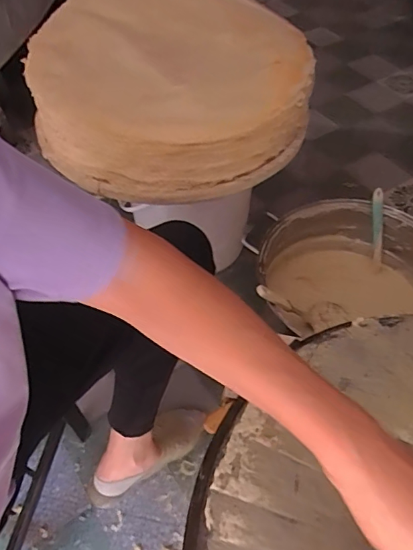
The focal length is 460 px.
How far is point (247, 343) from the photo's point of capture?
316 mm

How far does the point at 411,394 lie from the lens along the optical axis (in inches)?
18.42

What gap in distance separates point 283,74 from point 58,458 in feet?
2.592

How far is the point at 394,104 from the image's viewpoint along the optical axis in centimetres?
155.9

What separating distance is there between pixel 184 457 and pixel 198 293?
625 millimetres

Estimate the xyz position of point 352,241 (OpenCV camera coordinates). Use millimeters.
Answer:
(331, -76, 1050)

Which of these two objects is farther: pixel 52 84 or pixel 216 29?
pixel 216 29

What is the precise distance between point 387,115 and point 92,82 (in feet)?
3.705

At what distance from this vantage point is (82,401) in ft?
2.751

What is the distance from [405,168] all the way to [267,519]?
4.053 feet

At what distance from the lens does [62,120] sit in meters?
0.697

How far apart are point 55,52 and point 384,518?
80.8 centimetres

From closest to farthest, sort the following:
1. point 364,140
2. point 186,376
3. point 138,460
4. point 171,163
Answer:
point 171,163 < point 138,460 < point 186,376 < point 364,140

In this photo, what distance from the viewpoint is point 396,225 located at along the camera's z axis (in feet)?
3.186

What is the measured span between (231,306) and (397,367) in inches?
9.90

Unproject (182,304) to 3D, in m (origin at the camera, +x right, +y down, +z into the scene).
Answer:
(-0.017, 0.021, 0.336)

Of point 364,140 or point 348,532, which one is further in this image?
point 364,140

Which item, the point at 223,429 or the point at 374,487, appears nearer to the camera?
the point at 374,487

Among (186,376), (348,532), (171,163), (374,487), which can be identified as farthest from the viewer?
(186,376)

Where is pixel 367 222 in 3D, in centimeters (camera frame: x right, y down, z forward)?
(34.9, -11.4, 100.4)

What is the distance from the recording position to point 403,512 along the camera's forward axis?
10.39 inches

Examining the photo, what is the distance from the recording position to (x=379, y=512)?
0.888ft

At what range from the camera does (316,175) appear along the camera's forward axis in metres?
1.330
